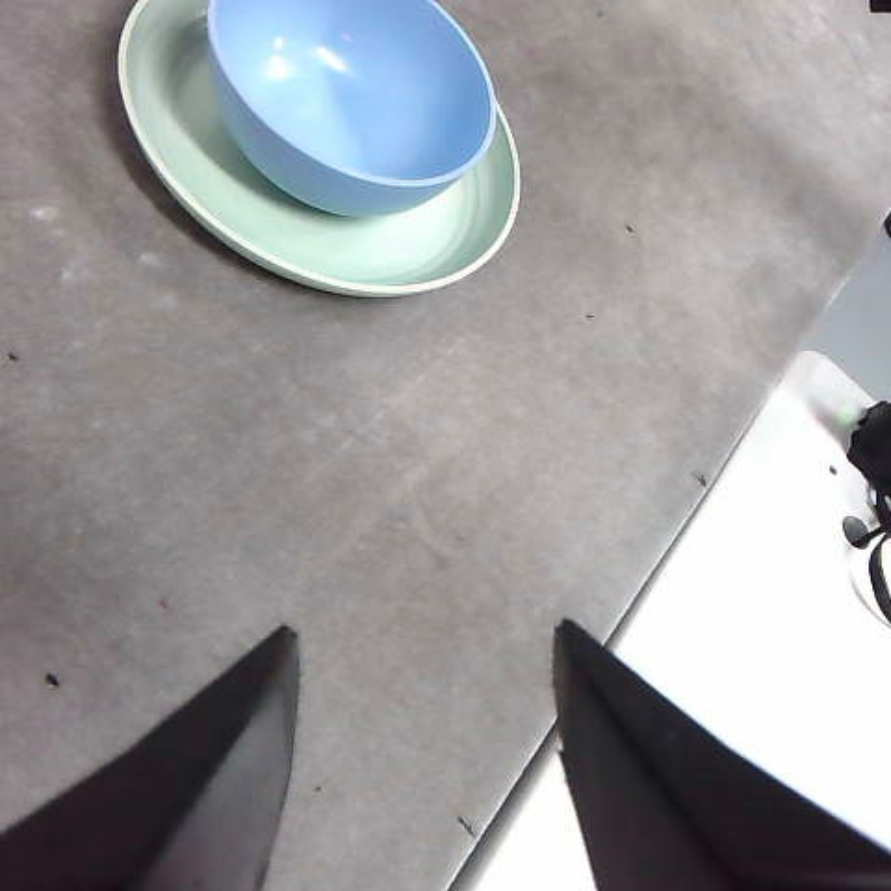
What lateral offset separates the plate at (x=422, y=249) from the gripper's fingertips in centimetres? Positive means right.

-0.5

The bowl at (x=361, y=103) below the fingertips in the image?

no

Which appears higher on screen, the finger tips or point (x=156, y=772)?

the finger tips

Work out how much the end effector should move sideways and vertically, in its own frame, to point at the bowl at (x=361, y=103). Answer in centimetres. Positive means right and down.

(-3.7, -8.5)

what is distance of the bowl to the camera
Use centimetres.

44.3

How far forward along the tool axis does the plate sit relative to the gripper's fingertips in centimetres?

32.9

